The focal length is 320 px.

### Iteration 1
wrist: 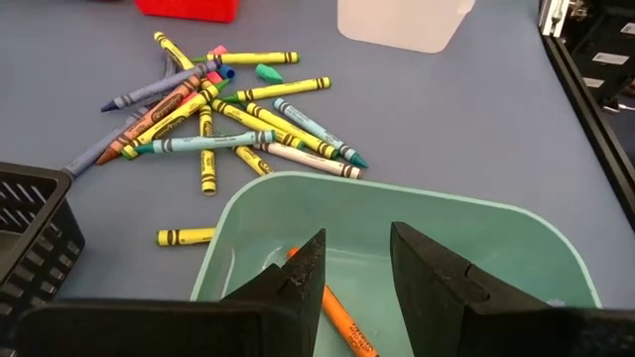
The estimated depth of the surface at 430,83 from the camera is 11.5 in.
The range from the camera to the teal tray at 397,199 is 6.0 in.

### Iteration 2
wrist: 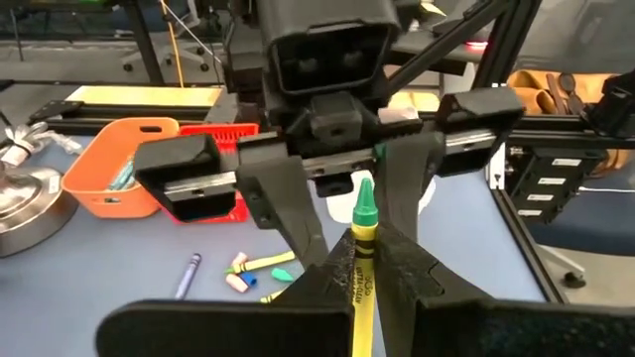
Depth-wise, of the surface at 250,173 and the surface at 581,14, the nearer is the surface at 250,173.
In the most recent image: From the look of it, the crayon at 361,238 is 3.6 in from the camera.

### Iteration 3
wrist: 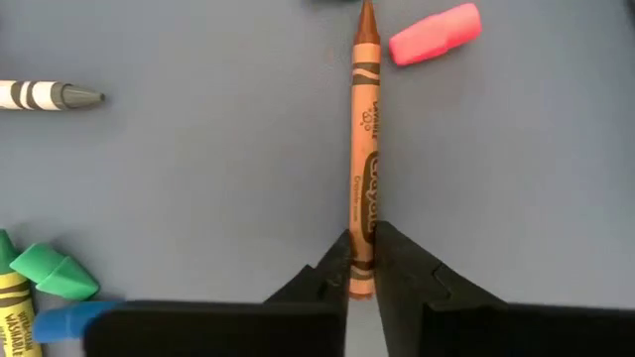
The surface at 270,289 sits 4.4 in from the camera.
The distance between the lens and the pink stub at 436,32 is 3.5 in.
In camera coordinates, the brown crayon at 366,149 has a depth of 3.8 in.

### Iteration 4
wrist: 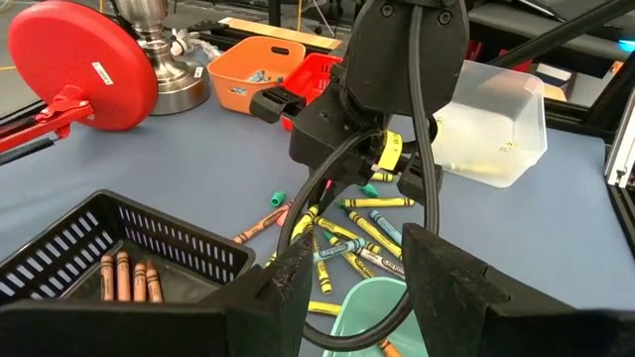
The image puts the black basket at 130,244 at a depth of 11.5 in.
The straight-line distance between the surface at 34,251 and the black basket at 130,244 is 2.7 in.
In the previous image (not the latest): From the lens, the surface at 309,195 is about 4.2 in away.
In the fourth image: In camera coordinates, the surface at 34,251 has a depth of 9.1 in.

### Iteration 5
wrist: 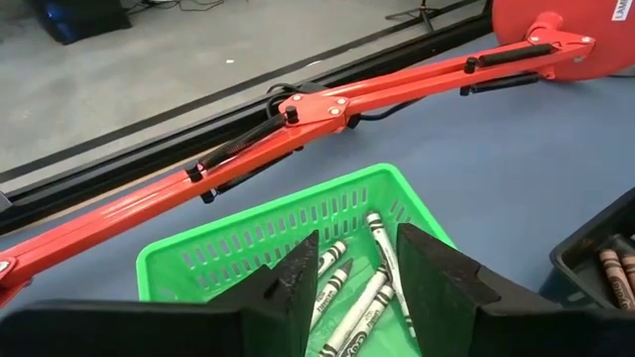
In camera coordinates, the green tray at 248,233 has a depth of 7.3 in.
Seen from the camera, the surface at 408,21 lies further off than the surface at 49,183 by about 75.6 in.
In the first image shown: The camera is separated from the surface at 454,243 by 6.8 in.
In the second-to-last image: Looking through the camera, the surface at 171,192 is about 13.8 in away.
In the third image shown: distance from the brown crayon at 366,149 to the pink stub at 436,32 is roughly 1.5 in
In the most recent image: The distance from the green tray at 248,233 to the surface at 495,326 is 6.0 in.
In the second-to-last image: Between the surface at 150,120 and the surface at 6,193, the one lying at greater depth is the surface at 150,120.
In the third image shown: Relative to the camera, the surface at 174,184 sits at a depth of 4.2 in.
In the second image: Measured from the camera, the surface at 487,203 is 17.2 in away.
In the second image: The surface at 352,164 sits 6.5 in from the camera.
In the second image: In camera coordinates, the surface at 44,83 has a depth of 94.4 in.
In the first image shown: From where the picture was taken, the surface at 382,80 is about 11.4 in away.
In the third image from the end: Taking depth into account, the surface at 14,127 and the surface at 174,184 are 2.2 in apart.
